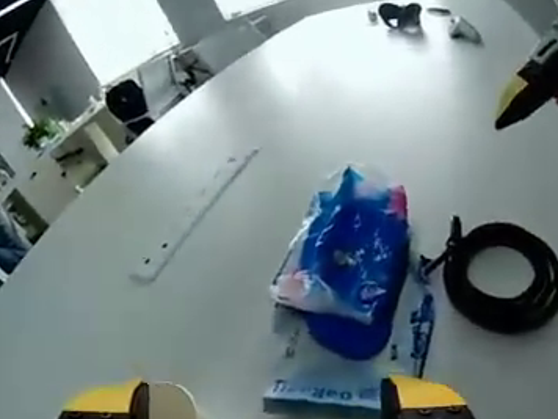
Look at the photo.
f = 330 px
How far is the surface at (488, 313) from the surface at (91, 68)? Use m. 4.675 m
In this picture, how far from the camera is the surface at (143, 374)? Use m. 0.292 m
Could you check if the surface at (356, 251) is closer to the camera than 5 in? no
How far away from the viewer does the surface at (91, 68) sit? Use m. 3.572 m
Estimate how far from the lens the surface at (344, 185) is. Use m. 0.310 m
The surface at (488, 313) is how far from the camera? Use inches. 8.1 in
